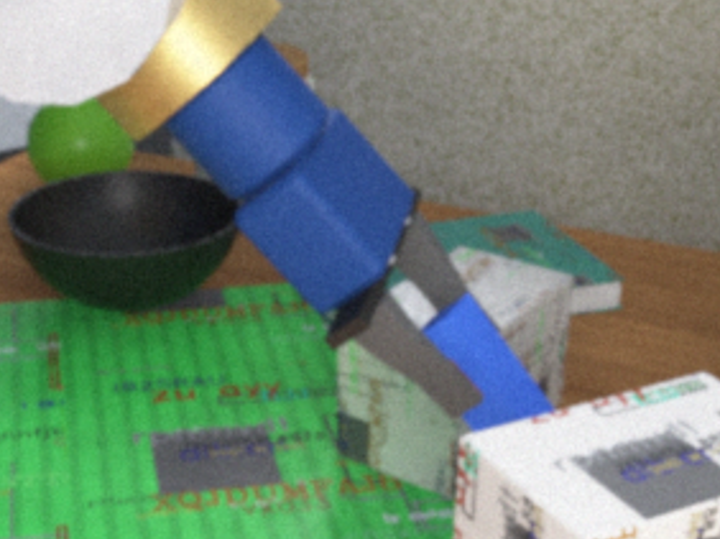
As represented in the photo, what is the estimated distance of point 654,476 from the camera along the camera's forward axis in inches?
15.76

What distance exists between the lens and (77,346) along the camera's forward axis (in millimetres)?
792

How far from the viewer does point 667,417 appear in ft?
1.416

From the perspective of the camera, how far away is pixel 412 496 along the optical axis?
659 millimetres

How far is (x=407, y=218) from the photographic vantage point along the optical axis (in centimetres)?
56.1

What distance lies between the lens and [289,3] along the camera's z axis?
124.3 cm

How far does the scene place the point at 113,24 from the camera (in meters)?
0.471
